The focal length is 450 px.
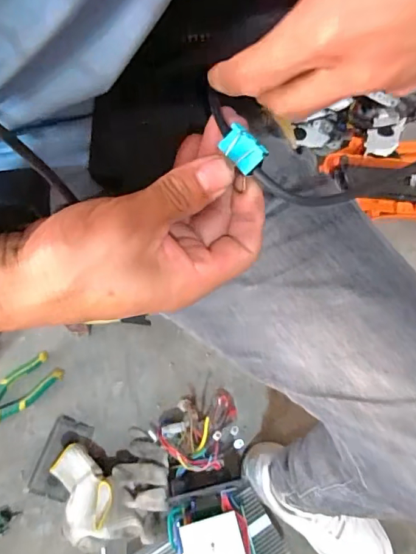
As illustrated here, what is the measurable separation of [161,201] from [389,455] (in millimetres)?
241

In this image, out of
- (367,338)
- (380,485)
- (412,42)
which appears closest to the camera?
(412,42)

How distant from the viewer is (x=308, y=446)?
0.531m

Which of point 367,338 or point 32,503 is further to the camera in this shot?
point 32,503

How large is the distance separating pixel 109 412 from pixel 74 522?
169mm

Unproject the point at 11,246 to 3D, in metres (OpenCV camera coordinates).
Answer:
(-0.096, -0.015, 0.221)

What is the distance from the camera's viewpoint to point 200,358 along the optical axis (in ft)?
2.607

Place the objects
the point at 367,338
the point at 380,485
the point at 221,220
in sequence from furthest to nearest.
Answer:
the point at 380,485, the point at 367,338, the point at 221,220

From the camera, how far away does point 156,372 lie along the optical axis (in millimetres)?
790

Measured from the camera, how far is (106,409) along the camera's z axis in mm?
753

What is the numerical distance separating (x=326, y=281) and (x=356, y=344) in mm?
47

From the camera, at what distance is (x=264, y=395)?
2.506ft

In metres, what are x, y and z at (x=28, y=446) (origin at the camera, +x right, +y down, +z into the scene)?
(-0.296, 0.279, 0.730)

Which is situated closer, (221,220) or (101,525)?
(221,220)

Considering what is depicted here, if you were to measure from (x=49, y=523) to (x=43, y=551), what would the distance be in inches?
1.59

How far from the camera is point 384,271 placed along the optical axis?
32.7 centimetres

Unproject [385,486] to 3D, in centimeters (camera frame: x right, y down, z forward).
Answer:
(13.4, 15.8, 34.1)

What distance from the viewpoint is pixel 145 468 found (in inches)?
26.99

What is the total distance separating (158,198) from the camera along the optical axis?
0.703ft

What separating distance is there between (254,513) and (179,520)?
0.113 metres

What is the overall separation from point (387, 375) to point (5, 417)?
25.57 inches

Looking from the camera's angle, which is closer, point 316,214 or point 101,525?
point 316,214

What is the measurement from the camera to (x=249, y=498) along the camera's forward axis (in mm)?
675
